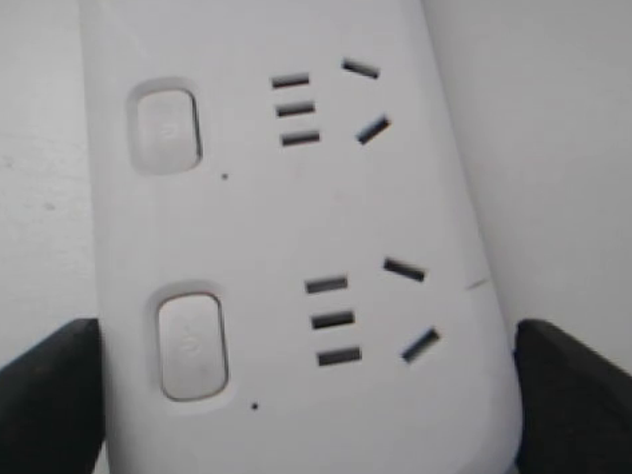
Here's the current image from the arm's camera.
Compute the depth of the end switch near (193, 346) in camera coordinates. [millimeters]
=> ~109 mm.
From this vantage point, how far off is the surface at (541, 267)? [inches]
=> ~5.7 in.
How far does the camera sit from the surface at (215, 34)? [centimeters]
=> ~12.6 cm.
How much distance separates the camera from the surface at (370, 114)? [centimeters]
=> ~12.2 cm.
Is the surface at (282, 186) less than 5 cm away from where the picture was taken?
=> No.
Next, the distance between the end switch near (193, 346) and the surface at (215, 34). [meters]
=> ~0.060 m.
